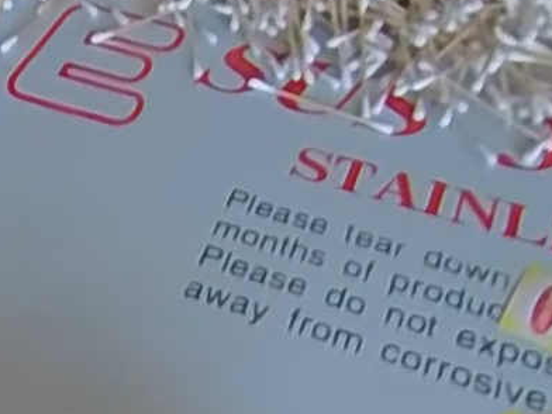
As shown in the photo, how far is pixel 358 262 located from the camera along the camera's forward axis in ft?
1.367

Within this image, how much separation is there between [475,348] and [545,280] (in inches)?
1.97

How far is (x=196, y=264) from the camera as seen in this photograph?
0.403m

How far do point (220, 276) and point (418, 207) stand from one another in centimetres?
10.0

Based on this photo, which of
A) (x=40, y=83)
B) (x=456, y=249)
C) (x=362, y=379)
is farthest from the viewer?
(x=40, y=83)

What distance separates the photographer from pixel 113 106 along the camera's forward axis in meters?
0.470

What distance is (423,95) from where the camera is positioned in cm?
48.6

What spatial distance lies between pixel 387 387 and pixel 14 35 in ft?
0.854

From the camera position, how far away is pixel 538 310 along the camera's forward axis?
0.409 meters

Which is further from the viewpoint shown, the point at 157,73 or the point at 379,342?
the point at 157,73

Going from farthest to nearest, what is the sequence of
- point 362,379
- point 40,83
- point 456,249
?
point 40,83 > point 456,249 > point 362,379

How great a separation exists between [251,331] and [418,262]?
0.079m

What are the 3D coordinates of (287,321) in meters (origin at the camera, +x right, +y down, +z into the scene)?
(0.004, 0.045, 0.388)

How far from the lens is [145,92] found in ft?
1.606

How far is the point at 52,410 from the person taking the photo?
1.491ft

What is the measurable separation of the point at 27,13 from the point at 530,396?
0.316 metres

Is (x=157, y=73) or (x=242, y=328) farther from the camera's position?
(x=157, y=73)

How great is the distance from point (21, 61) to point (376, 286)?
21.0 cm

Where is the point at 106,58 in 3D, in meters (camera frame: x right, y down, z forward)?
(-0.087, -0.077, 0.496)

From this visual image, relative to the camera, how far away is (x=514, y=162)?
46.8 cm

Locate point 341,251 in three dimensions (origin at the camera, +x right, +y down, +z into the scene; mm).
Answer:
(27, 18, 420)

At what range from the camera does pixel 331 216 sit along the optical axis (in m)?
0.434
